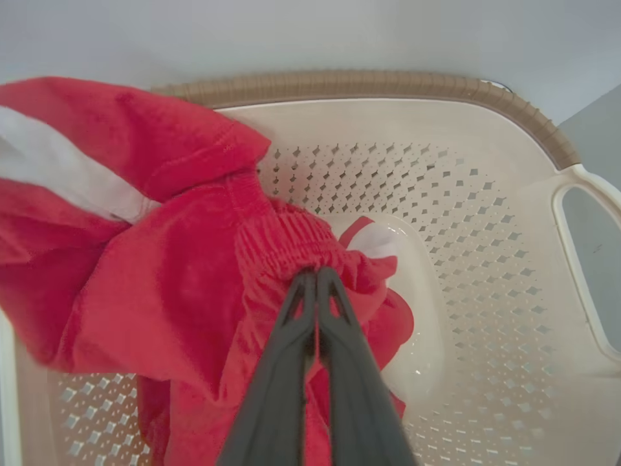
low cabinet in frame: 0.
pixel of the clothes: x=161, y=279
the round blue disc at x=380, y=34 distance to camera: No round blue disc visible.
